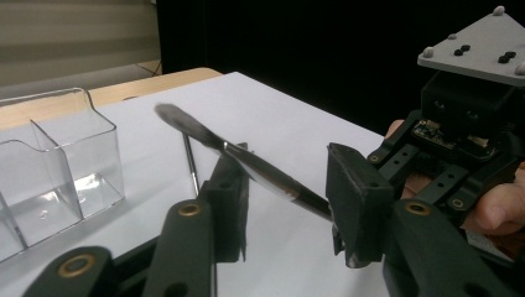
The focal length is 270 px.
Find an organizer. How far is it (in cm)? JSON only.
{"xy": [61, 166], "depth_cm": 20.3}
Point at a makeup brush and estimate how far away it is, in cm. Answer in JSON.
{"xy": [263, 172], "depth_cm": 8.1}
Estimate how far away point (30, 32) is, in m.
1.17
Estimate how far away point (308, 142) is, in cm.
43.5
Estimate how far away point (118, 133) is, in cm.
36.1
